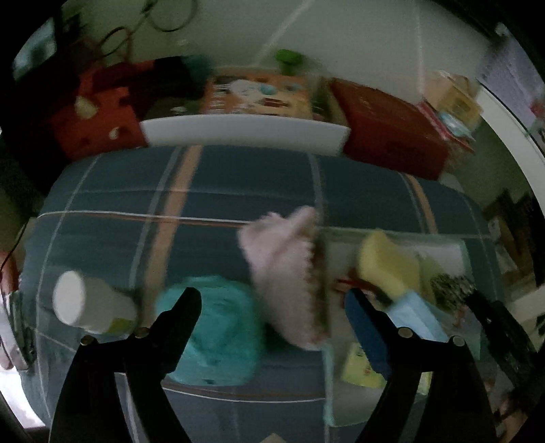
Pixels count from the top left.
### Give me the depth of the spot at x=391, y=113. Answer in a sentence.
From the lens, the spot at x=391, y=113 is about 41.6 cm away.

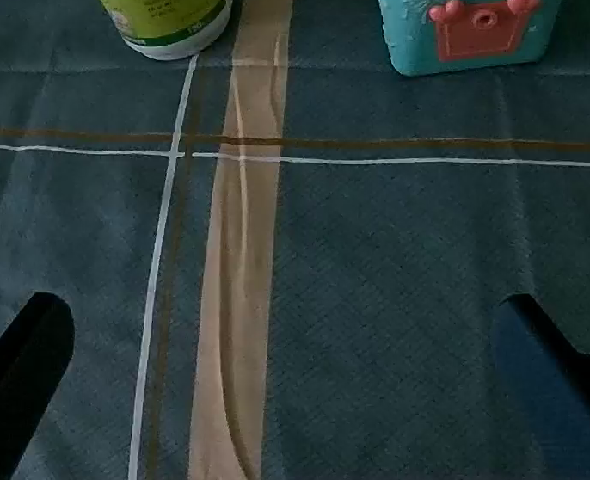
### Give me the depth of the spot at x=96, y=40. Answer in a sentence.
From the lens, the spot at x=96, y=40 is about 24.5 cm away.

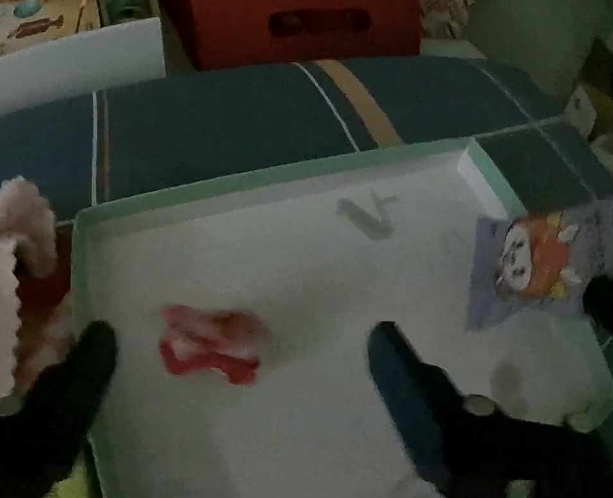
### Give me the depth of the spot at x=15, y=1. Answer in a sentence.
From the lens, the spot at x=15, y=1 is about 32.0 cm away.

